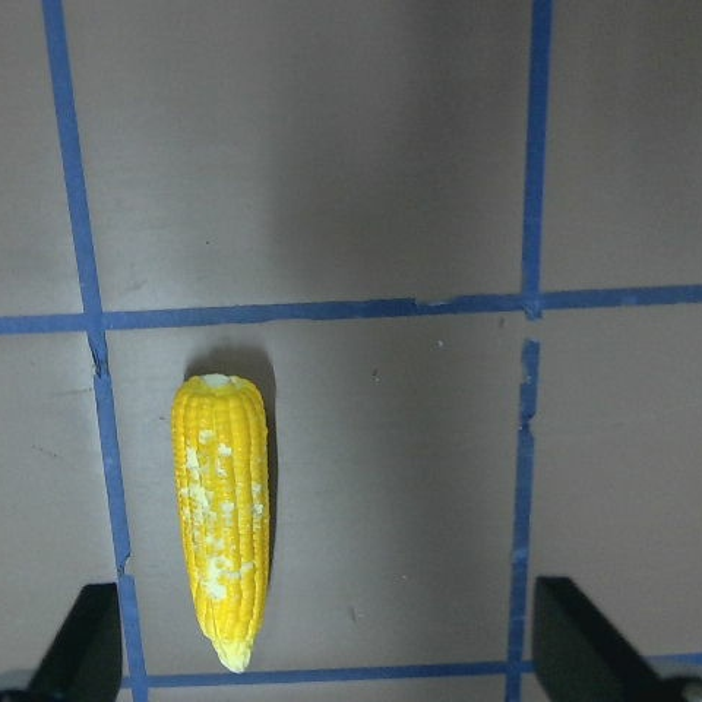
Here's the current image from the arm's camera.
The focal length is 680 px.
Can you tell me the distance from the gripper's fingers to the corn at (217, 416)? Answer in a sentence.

From the end effector fingertips to the corn it is 184mm.

